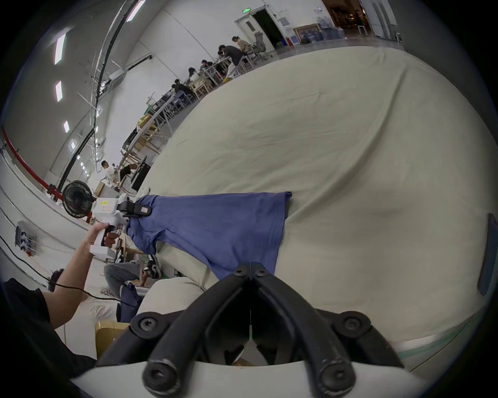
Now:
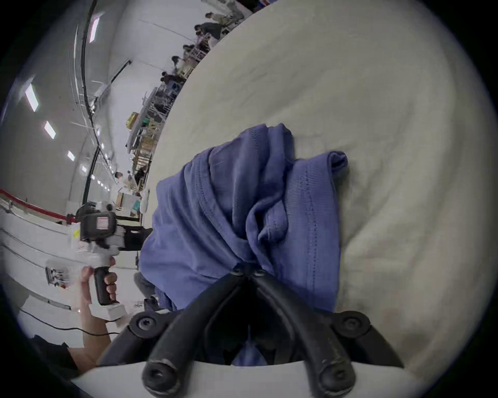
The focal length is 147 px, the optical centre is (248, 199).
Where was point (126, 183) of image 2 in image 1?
[110, 174]
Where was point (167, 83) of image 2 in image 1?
[176, 91]
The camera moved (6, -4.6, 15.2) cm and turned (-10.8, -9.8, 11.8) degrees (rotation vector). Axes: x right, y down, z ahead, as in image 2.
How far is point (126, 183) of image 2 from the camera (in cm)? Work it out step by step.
In image 1: (110, 174)
Lens distortion: too large to triangulate
Depth: about 334.4 cm
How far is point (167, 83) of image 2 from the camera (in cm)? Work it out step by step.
In image 1: (176, 91)
Lens distortion: too large to triangulate
Depth: about 378.5 cm
